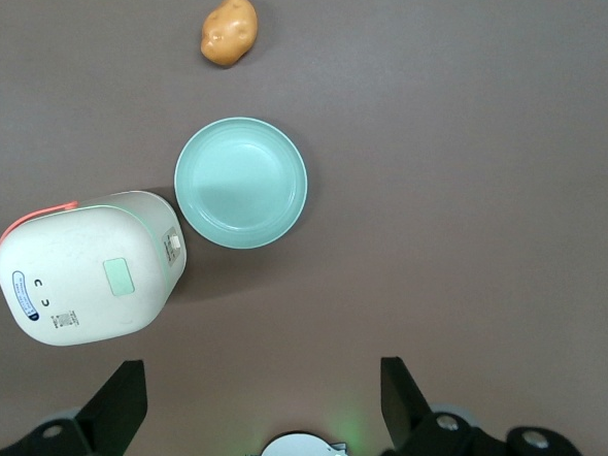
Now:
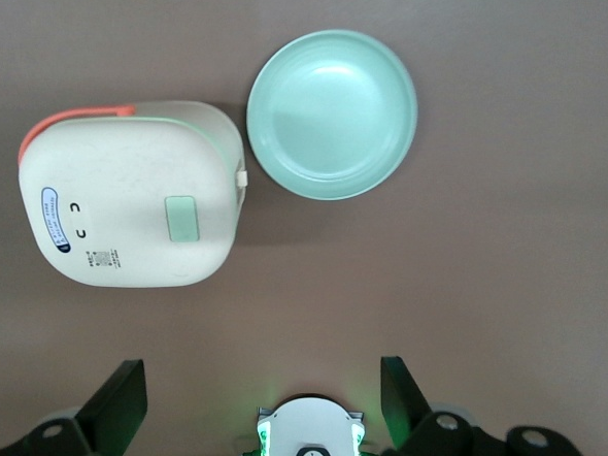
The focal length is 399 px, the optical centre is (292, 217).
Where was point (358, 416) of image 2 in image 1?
[341, 447]
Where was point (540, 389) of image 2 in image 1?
[500, 388]
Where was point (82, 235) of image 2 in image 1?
[46, 304]
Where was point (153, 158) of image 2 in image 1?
[89, 234]
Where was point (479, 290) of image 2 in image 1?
[410, 302]
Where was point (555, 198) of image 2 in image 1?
[446, 210]
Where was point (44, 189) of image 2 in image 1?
[14, 272]
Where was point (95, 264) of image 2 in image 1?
[59, 326]
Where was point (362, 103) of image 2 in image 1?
[264, 167]
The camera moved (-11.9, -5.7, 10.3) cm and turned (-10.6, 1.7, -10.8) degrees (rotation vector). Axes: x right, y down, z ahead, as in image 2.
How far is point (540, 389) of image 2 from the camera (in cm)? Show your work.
Same point in image 1: (500, 388)
Lens distortion: small
Corrected for the turn = (500, 388) rotated by (10.6, -1.7, 10.8) degrees = (446, 336)
Parallax in x = 446 - 540 = -94 px
Pixels from centre = 446 - 292 = 154 px
Depth = (focal length * move right - pixels from centre * move ahead) / parallax = (399 * (-11.9) - 154 * 10.3) / (-94) = (-4748.1 - 1586.2) / (-94) = -6334.3 / (-94) = 67.4 cm
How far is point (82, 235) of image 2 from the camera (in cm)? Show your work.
Same point in image 1: (46, 304)
Lens distortion: small
Corrected for the turn = (46, 304) rotated by (10.6, -1.7, 10.8) degrees = (27, 182)
Parallax in x = 27 - 82 = -55 px
Pixels from centre = 27 - 292 = -265 px
Depth = (focal length * move right - pixels from centre * move ahead) / parallax = (399 * (-11.9) - (-265) * 10.3) / (-55) = (-4748.1 - (-2729.5)) / (-55) = -2018.6 / (-55) = 36.7 cm
